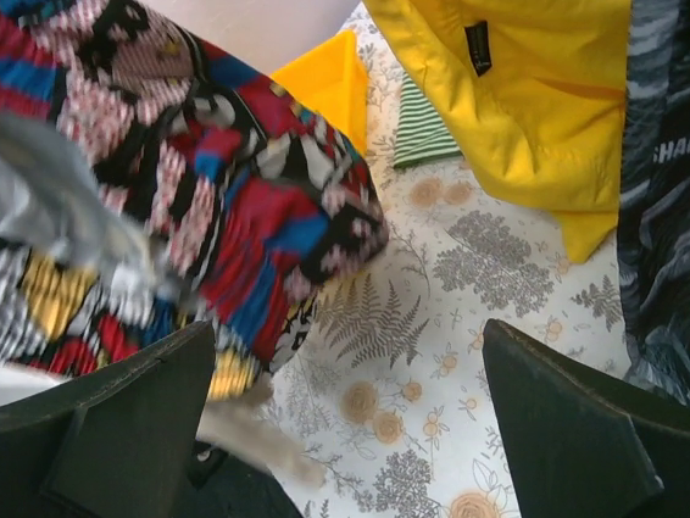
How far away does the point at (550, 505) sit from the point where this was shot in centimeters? 9.8 cm
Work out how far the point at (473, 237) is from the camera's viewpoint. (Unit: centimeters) 47.2 cm
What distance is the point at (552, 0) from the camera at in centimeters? 26.7 cm
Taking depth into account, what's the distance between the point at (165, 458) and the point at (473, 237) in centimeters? 40.6 cm
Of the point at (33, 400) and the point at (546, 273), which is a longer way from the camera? the point at (546, 273)
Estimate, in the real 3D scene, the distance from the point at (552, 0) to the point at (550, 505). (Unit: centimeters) 27.0 cm
